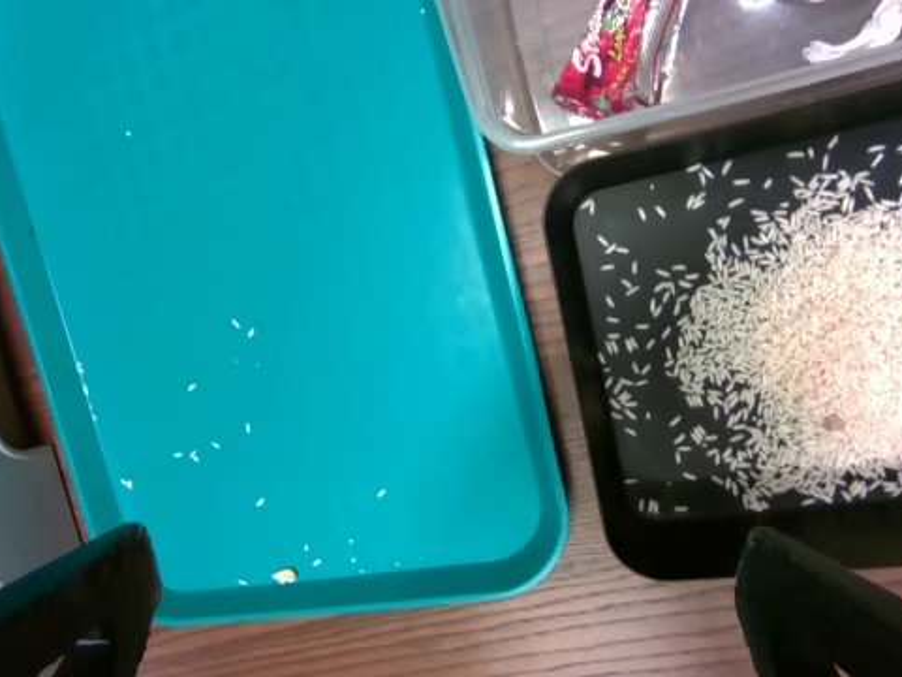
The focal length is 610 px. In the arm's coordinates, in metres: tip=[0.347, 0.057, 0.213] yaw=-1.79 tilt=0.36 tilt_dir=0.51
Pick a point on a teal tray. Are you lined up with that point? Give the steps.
Teal tray: pixel (230, 153)
Where the gripper would land: (551, 338)
Error right in the image ≈ -0.176 m
Error up in the image ≈ 0.093 m
Image right, in the arm's axes = (cos(yaw), sin(yaw)) = (cos(-1.79), sin(-1.79)) = (-0.217, -0.976)
Image up, in the arm's axes = (-sin(yaw), cos(yaw)) = (0.976, -0.217)
Move = error right × image right + error up × image up = -0.176 × (-0.217, -0.976) + 0.093 × (0.976, -0.217) = (0.129, 0.152) m
New position = tip + move = (0.347, 0.057) + (0.129, 0.152) = (0.476, 0.209) m
Length of the move = √(0.129² + 0.152²) = 0.199 m
Lined up (within 0.02 m)? 0.199 ≥ 0.02, so no
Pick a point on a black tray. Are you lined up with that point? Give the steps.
Black tray: pixel (876, 533)
Where the gripper would land: (551, 338)
Error right in the image ≈ 0.148 m
Error up in the image ≈ -0.079 m
Image right, in the arm's axes = (cos(yaw), sin(yaw)) = (cos(-1.79), sin(-1.79)) = (-0.217, -0.976)
Image up, in the arm's axes = (-sin(yaw), cos(yaw)) = (0.976, -0.217)
Move = error right × image right + error up × image up = 0.148 × (-0.217, -0.976) + (-0.079) × (0.976, -0.217) = (-0.109, -0.127) m
New position = tip + move = (0.347, 0.057) + (-0.109, -0.127) = (0.238, -0.070) m
Length of the move = √((-0.109)² + (-0.127)²) = 0.167 m
Lined up (within 0.02 m)? 0.167 ≥ 0.02, so no
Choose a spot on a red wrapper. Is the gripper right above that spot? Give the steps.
Red wrapper: pixel (596, 93)
Where the gripper would land: (551, 338)
Error right in the image ≈ 0.017 m
Error up in the image ≈ 0.111 m
Image right, in the arm's axes = (cos(yaw), sin(yaw)) = (cos(-1.79), sin(-1.79)) = (-0.217, -0.976)
Image up, in the arm's axes = (-sin(yaw), cos(yaw)) = (0.976, -0.217)
Move = error right × image right + error up × image up = 0.017 × (-0.217, -0.976) + 0.111 × (0.976, -0.217) = (0.105, -0.041) m
New position = tip + move = (0.347, 0.057) + (0.105, -0.041) = (0.452, 0.016) m
Length of the move = √(0.105² + (-0.041)²) = 0.113 m
Lined up (within 0.02 m)? 0.113 ≥ 0.02, so no
